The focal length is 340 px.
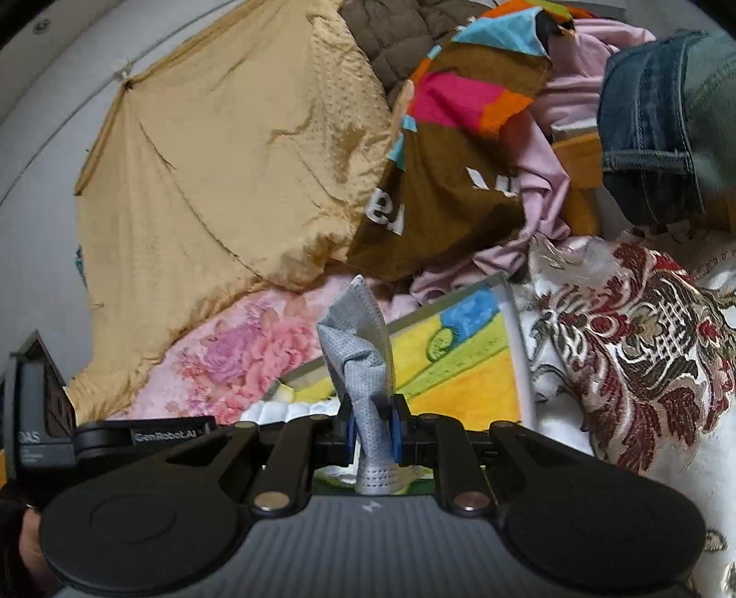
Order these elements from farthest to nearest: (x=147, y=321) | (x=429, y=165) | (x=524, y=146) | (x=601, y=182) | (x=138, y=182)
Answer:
(x=138, y=182), (x=147, y=321), (x=429, y=165), (x=524, y=146), (x=601, y=182)

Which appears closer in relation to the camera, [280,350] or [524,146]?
[524,146]

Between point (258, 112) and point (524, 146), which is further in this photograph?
point (258, 112)

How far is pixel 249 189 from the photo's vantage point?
0.832 m

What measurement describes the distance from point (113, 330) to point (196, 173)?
1.831ft

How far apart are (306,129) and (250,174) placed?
19.7cm

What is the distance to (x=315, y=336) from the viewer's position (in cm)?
58.3

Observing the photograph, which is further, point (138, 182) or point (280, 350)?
point (138, 182)

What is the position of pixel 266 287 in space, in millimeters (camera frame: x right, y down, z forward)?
(-223, -67, 688)

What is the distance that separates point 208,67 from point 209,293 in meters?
0.883

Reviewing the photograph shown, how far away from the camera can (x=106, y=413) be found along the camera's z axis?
0.617 metres

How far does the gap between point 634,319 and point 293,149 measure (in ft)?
2.959

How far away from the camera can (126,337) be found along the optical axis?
2.615ft

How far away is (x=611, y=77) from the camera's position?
0.160 meters

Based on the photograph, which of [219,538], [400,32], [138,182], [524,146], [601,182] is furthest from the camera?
[138,182]

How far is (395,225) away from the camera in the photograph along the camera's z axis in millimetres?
556

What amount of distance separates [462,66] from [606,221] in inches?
10.53

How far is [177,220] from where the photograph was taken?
83.1 cm

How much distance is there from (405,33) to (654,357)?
711 mm

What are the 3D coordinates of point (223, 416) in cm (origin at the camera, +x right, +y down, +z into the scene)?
(-26.0, 16.9, 53.7)

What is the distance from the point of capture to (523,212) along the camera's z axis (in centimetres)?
31.5

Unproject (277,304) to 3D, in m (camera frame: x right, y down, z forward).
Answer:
(-0.187, -0.029, 0.650)

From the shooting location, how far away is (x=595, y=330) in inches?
7.00
